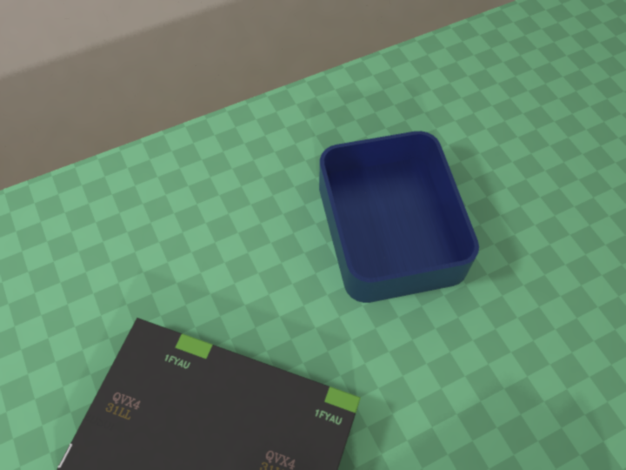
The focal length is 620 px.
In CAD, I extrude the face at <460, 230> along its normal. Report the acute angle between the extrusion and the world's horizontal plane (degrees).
0

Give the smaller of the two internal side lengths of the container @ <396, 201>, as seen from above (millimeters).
86

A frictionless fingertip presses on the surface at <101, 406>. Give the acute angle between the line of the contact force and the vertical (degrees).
0

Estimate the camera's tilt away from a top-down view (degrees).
29

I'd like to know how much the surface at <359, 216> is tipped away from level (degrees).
0

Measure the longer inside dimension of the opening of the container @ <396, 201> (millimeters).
109

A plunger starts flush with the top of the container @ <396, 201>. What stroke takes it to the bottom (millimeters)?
32

